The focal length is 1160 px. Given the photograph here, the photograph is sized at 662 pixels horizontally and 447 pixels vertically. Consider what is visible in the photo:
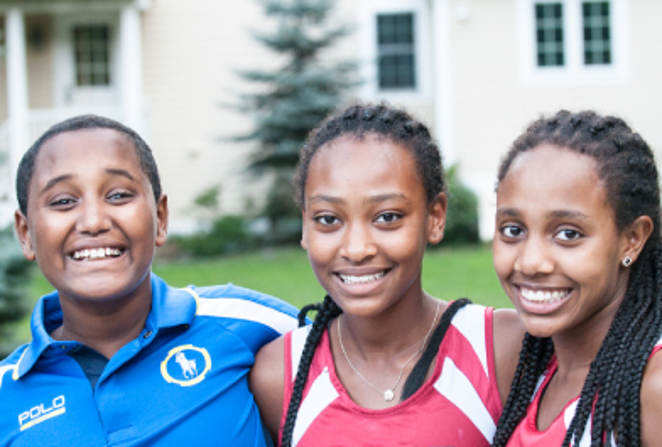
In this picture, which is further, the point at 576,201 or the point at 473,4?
the point at 473,4

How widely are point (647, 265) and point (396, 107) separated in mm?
664

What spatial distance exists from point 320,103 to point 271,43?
123 centimetres

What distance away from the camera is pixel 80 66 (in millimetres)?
19112

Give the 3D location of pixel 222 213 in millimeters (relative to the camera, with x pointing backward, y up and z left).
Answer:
(-18341, 158, 1710)

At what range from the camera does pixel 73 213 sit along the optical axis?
97.0 inches

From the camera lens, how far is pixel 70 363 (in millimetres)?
2485

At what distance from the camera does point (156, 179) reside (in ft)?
8.65

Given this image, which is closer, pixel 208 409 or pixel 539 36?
pixel 208 409

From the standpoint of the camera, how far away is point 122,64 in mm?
18644

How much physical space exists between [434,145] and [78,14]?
56.5 feet

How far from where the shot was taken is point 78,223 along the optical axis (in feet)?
8.05

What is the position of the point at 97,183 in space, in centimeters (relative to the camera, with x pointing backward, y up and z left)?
(-247, 9, 49)

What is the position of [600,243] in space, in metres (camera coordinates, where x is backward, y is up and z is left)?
(-2.22, -0.04, -0.52)

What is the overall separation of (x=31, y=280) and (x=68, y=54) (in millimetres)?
12189

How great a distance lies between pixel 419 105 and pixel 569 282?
17284 millimetres

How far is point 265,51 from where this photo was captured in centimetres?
1892

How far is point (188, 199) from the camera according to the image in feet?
61.9

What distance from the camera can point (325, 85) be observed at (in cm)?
1749

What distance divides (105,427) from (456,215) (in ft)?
46.9

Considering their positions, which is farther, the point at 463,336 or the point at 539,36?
the point at 539,36
